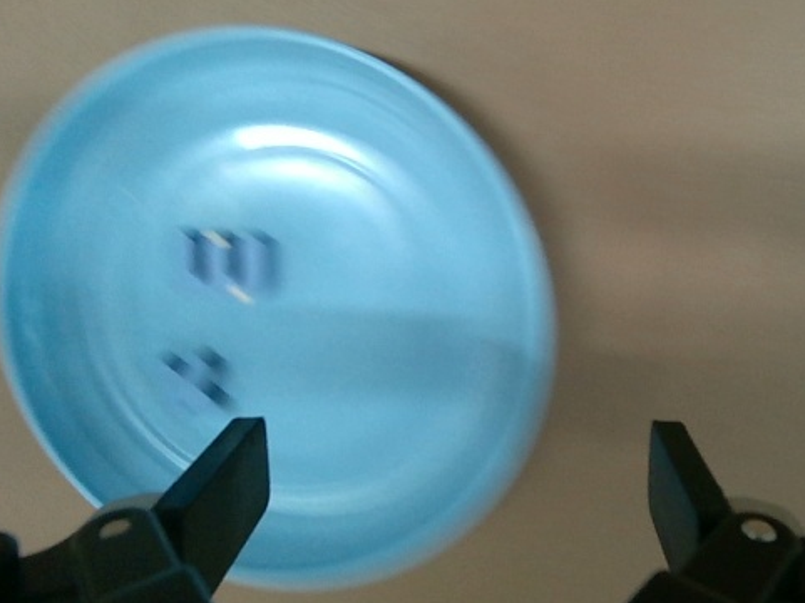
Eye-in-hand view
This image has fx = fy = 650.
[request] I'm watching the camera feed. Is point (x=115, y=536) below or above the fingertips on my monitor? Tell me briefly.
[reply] In the 2D image, point (x=115, y=536) is below the fingertips.
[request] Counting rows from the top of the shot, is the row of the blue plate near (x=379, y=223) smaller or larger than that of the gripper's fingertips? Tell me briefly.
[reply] The row number is smaller for the blue plate near (x=379, y=223).
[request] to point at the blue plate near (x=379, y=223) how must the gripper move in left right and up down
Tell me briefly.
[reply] 3.4 cm to the left and 5.1 cm up should do it.
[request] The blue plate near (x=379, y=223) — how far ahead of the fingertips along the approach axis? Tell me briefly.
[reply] About 7.9 cm, forward only.
